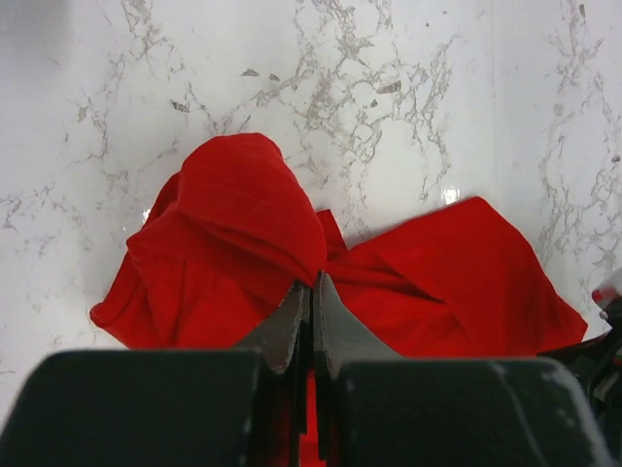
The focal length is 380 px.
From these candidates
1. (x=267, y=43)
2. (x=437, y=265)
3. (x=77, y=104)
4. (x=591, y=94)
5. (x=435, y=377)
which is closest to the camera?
(x=435, y=377)

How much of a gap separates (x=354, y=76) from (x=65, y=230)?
0.878ft

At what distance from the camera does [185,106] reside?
0.993 feet

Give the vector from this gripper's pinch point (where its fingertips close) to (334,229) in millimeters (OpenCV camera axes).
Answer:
(18, -24, 182)

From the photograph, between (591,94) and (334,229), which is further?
(591,94)

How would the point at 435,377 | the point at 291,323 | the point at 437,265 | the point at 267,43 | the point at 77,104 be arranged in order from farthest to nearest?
the point at 437,265
the point at 267,43
the point at 77,104
the point at 291,323
the point at 435,377

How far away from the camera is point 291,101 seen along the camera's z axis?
0.324 meters

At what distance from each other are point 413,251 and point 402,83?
0.508 feet

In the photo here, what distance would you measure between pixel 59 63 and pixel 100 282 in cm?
16.6

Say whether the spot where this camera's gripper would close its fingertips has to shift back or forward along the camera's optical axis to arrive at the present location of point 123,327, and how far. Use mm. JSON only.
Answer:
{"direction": "forward", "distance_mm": 138}

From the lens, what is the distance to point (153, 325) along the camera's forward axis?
29.2 cm

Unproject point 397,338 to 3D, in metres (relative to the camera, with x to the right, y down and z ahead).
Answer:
(0.072, 0.091, 0.336)

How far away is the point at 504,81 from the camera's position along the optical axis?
0.376 metres

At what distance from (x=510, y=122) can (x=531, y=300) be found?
0.182 meters

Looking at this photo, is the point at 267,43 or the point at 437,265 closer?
the point at 267,43

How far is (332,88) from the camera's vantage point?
0.332 m

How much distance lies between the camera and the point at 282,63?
320 millimetres

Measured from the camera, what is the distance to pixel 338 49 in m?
0.331

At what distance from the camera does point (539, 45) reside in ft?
1.259

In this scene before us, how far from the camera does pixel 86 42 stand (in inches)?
11.10

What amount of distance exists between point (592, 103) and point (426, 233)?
24.6cm

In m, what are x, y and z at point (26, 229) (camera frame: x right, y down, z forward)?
(-0.216, -0.005, 0.280)

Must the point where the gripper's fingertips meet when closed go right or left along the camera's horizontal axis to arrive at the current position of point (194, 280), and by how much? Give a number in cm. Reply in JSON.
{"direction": "left", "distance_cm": 8.6}

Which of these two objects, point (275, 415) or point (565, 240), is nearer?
point (275, 415)

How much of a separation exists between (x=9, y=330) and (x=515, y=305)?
1.448 ft

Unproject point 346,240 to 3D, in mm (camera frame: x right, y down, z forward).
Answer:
(27, 5, 346)

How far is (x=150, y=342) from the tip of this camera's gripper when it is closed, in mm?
200
